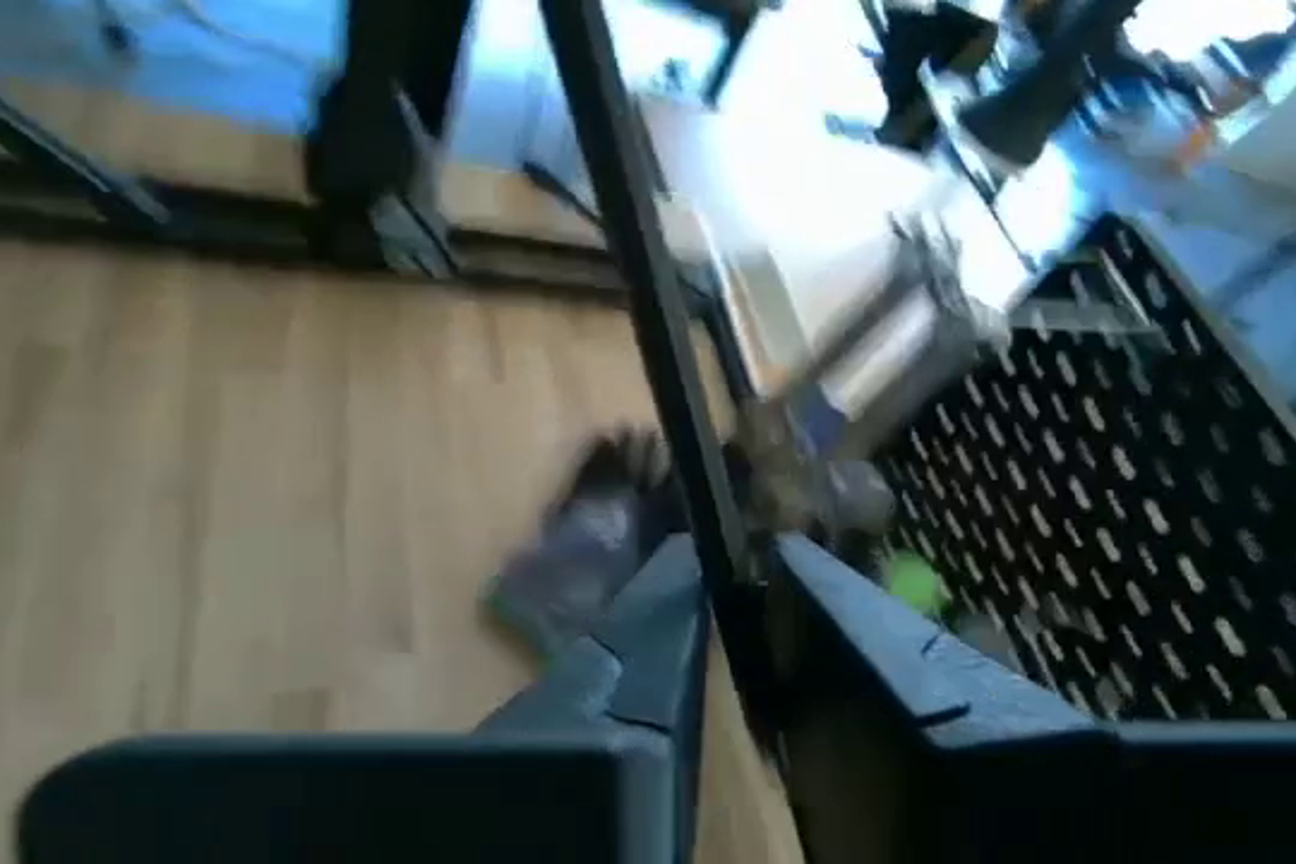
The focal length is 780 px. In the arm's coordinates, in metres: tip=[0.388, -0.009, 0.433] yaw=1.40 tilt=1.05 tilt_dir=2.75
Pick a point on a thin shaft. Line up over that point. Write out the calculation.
Thin shaft: at (718, 558)
Where the gripper would land: below the picture
Error right in the picture ≈ -0.009 m
Error up in the picture ≈ -0.007 m, after correcting for the viewing angle (in raw pixels, the point is above the landing spot)
Picture right, in the arm's axes = (cos(yaw), sin(yaw)) = (cos(1.40), sin(1.40)) = (0.170, 0.985)
Picture up, in the arm's axes = (-sin(yaw), cos(yaw)) = (-0.985, 0.170)
Move = error right * picture right + error up * picture up = -0.009 * (0.170, 0.985) + (-0.007) * (-0.985, 0.170) = (0.005, -0.010) m
Goal = tip + move = (0.388, -0.009) + (0.005, -0.010) = (0.393, -0.019) m
Length of the move = sqrt(0.005^2 + (-0.010)^2) = 0.011 m
Lined up before the move (within 0.02 m)? 0.011 < 0.02, so yes
